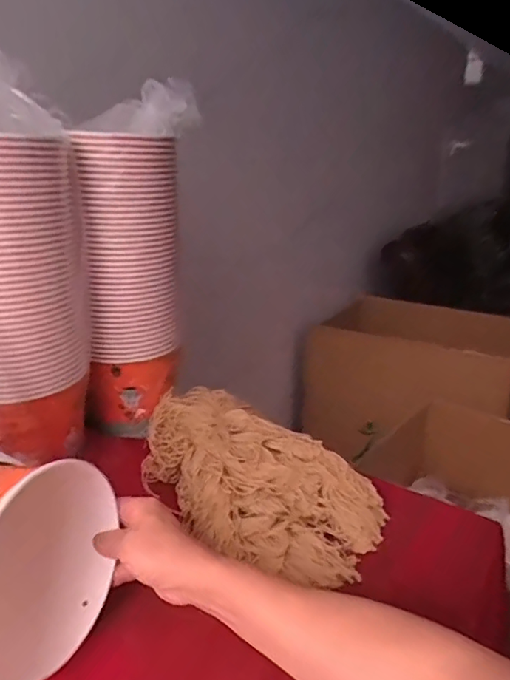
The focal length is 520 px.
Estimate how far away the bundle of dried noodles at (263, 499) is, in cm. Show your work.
Endpoints: (148, 427), (377, 548)
Actual size ≈ 31.3 cm
Size in the image = √((377 − 148)² + (548 − 427)²) = 259 px
Distance = focal length × actual size / size in the image = 520 × 31.3 / 259 = 62.8 cm
